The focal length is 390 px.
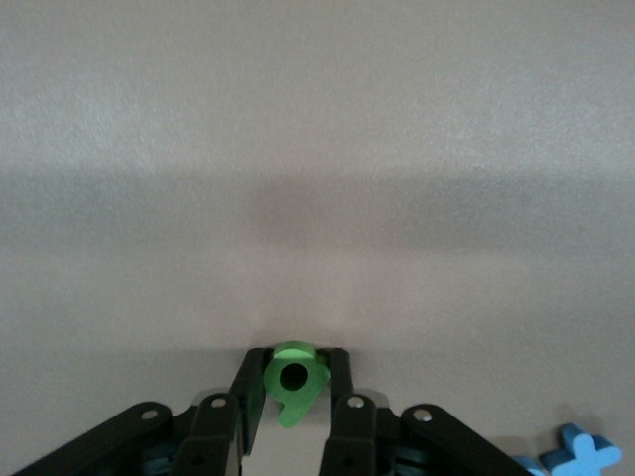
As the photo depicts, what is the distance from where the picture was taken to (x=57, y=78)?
0.448ft

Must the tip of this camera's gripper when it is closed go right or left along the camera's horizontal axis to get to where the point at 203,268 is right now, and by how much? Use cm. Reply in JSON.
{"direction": "left", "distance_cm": 3.5}

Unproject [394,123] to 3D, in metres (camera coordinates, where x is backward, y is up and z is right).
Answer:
(-0.141, 0.044, 0.027)

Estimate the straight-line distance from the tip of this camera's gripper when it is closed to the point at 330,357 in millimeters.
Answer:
22

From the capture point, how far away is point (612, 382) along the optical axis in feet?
0.53

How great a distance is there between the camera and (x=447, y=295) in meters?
0.15

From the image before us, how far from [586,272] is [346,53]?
12.7 cm

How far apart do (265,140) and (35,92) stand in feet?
0.28

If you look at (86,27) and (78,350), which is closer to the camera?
(86,27)

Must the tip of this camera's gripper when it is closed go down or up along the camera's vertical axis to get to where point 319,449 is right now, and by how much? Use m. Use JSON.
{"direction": "down", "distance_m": 0.027}

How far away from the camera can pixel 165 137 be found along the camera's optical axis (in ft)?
0.46

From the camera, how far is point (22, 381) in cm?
15.6

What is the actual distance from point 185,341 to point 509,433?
143 millimetres

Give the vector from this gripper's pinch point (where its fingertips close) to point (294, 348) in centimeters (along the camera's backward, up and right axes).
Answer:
(1.3, 2.0, 0.0)

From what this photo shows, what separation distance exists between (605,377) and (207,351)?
16.7cm

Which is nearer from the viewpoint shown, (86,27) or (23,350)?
(86,27)

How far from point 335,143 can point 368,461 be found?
0.10m

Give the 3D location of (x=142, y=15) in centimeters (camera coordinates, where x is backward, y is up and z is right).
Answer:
(-13.3, 7.9, -6.2)

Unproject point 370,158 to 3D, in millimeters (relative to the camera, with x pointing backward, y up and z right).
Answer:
(-143, 31, 19)

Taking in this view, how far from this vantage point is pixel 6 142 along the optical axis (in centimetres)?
14.0

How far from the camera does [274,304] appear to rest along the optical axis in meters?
0.15

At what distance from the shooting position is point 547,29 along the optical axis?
136mm

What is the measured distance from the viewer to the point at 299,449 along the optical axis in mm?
164

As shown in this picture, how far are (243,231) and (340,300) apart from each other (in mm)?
47
